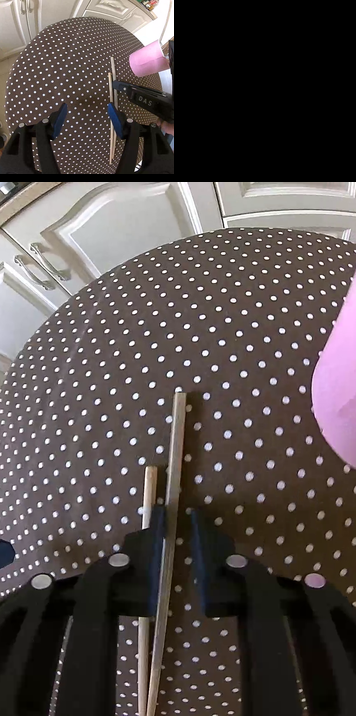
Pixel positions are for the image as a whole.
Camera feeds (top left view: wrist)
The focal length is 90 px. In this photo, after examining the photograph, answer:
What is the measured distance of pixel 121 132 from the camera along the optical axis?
0.068m

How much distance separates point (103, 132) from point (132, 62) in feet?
0.641

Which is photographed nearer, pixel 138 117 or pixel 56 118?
pixel 56 118

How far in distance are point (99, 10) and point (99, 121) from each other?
699 mm

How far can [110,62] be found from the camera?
18.8cm

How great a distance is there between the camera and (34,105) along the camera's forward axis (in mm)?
117

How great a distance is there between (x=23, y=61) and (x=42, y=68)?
41 millimetres

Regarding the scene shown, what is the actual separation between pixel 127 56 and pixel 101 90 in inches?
5.52

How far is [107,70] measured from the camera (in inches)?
7.08

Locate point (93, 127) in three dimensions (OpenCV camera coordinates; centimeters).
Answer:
(1.3, 7.7, 14.9)

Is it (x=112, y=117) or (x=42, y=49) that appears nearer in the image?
(x=112, y=117)

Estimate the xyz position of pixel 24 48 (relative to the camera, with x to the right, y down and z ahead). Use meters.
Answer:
(-0.120, -0.072, 0.120)

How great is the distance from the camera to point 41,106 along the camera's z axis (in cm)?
12.1

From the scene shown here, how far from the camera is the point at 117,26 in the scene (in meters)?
0.234

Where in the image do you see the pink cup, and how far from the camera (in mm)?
(148,60), 162 mm

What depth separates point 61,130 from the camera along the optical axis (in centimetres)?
12.7

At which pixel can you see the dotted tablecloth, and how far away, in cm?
(59, 74), 14.0 cm

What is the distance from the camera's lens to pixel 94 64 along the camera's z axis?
0.557 feet

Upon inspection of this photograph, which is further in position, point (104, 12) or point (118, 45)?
point (104, 12)
